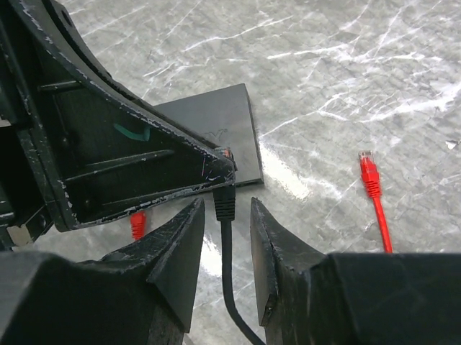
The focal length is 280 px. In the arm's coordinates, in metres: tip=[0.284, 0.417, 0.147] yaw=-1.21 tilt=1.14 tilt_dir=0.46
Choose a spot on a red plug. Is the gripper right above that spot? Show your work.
Red plug: at (370, 175)
Spot straight below the gripper: (231, 208)
Gap right in the image ≈ 0.101 m
Gap up in the image ≈ 0.040 m
Image right, in the arm's axes = (cos(yaw), sin(yaw)) = (cos(-1.21), sin(-1.21)) = (0.353, -0.936)
Image up, in the arm's axes = (-sin(yaw), cos(yaw)) = (0.936, 0.353)
Move = gap right × image right + gap up × image up = 0.101 × (0.353, -0.936) + 0.040 × (0.936, 0.353) = (0.073, -0.080) m
Target = tip + move = (0.284, 0.417) + (0.073, -0.080) = (0.357, 0.337) m
Length of the move = √(0.073² + (-0.080)²) = 0.108 m
Lined up (within 0.02 m)? 0.108 ≥ 0.02, so no
